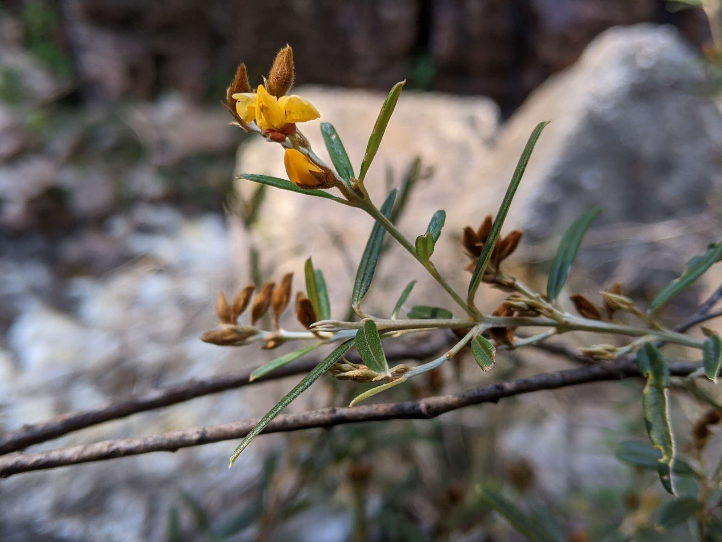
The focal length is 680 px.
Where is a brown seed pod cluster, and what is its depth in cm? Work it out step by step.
Location: (258, 311)
Edge pixels: (201, 338), (307, 297)
Span in pixels = √((307 - 201)² + (338 - 297)²) = 114 px
Real span ≈ 2.6 cm
Distance from the camera = focal length × real span / span in pixels = 680 × 2.6 / 114 = 15.5 cm
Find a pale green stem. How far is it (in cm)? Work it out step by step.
Location: (515, 323)
Edge pixels: (316, 323), (700, 340)
Span in pixels = √((700 - 316)² + (340 - 323)²) = 384 px
Real span ≈ 7.7 cm
Distance from the camera = focal length × real span / span in pixels = 680 × 7.7 / 384 = 13.6 cm
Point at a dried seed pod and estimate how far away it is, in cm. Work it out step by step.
Location: (228, 337)
Edge pixels: (201, 338), (256, 334)
Span in pixels = √((256 - 201)² + (338 - 334)²) = 55 px
Real span ≈ 1.2 cm
Distance from the camera = focal length × real span / span in pixels = 680 × 1.2 / 55 = 14.8 cm
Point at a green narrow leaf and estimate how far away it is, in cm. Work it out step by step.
Location: (502, 212)
Edge pixels: (468, 302), (540, 123)
Span in pixels = √((540 - 468)² + (302 - 123)²) = 193 px
Real span ≈ 3.6 cm
Distance from the camera = focal length × real span / span in pixels = 680 × 3.6 / 193 = 12.7 cm
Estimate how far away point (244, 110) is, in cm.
11.8
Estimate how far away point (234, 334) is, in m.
0.147
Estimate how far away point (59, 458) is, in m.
0.133
